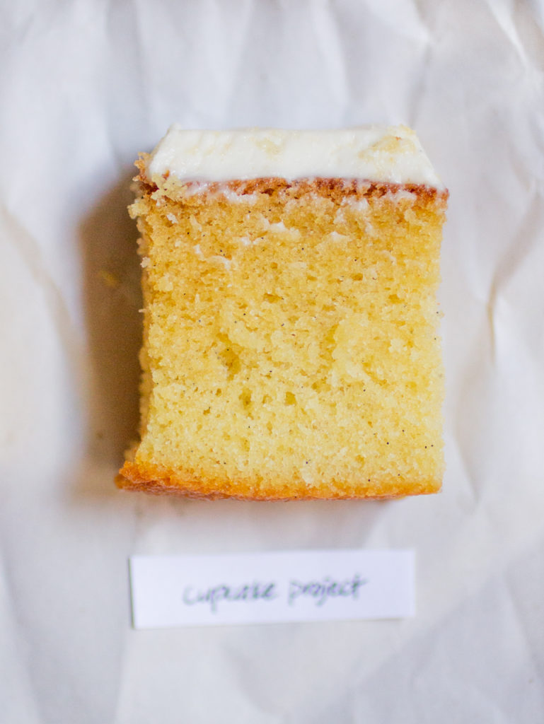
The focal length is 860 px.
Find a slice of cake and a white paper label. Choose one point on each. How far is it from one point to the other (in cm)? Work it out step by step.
Slice of cake: at (288, 314), depth ≈ 14.0 cm
White paper label: at (272, 587), depth ≈ 15.8 cm
Offset across the image ≈ 5.0 cm
Depth offset = 15.8 − 14.0 = 1.8 cm
Total distance = √(offset across the image² + depth offset²) = √(5.0² + 1.8²) = 5.3 cm
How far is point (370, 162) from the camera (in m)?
0.14
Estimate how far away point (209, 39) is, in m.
0.15
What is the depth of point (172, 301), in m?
0.14
